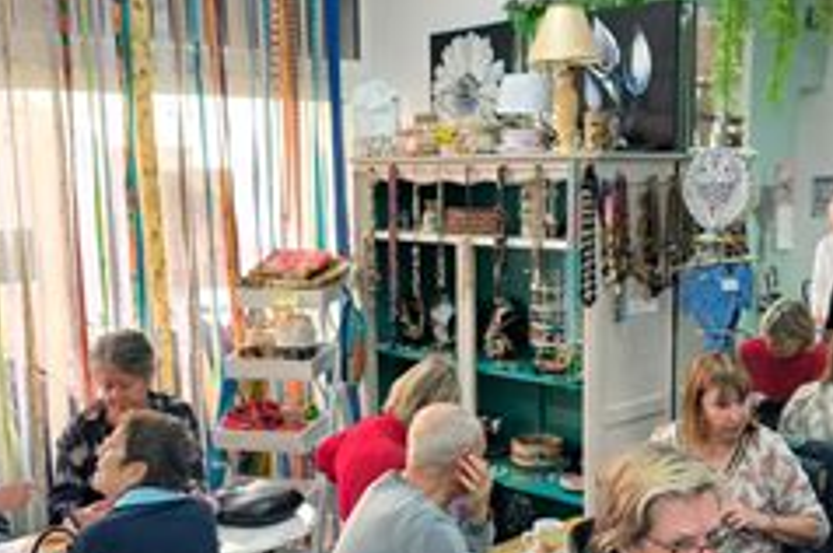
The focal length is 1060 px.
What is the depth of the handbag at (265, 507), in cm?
331.2
